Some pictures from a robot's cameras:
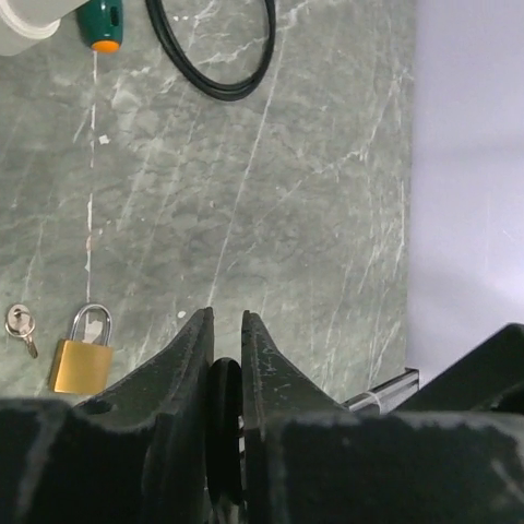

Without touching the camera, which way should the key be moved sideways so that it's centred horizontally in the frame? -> right
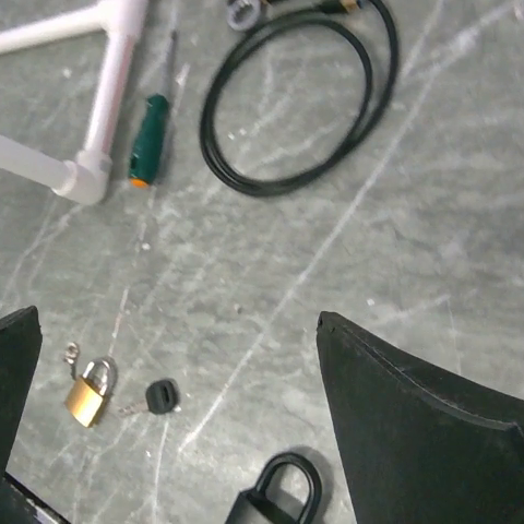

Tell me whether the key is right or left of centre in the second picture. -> left
